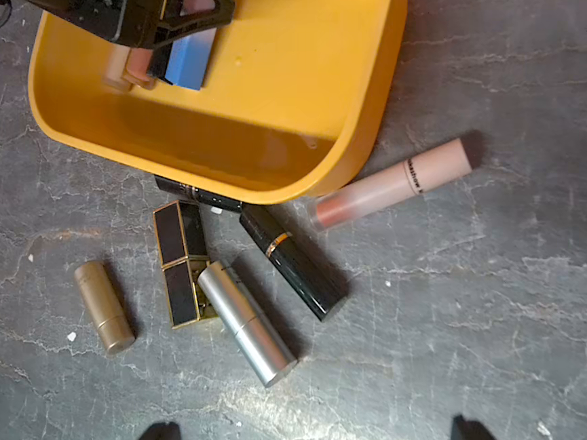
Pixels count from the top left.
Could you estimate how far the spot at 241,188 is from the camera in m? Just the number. 0.229
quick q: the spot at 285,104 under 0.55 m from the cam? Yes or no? yes
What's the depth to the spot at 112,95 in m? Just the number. 0.356
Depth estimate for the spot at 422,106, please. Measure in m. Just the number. 0.256
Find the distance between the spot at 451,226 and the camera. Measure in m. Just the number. 0.244
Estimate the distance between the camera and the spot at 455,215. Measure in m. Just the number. 0.244
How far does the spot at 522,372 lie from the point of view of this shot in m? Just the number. 0.224
